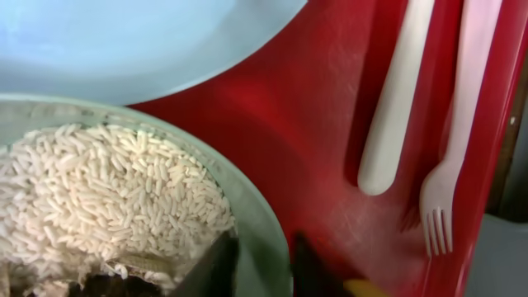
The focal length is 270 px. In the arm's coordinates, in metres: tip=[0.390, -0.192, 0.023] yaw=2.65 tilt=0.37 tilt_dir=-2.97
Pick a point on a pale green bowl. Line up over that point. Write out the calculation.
Pale green bowl: at (247, 198)
Going straight down, the gripper lands at: (260, 242)
Offset right in the picture ~ -0.003 m
Offset up in the picture ~ 0.016 m
Picture right, in the arm's axes = (cos(yaw), sin(yaw)) = (cos(2.65), sin(2.65)) = (-0.882, 0.472)
Picture up, in the arm's axes = (-sin(yaw), cos(yaw)) = (-0.472, -0.882)
Move = offset right * picture right + offset up * picture up = -0.003 * (-0.882, 0.472) + 0.016 * (-0.472, -0.882) = (-0.005, -0.016) m
Goal = tip + move = (0.390, -0.192) + (-0.005, -0.016) = (0.385, -0.208) m
Distance to move = sqrt((-0.005)**2 + (-0.016)**2) = 0.017 m
Lined up already (within 0.02 m)? 0.017 < 0.02, so yes
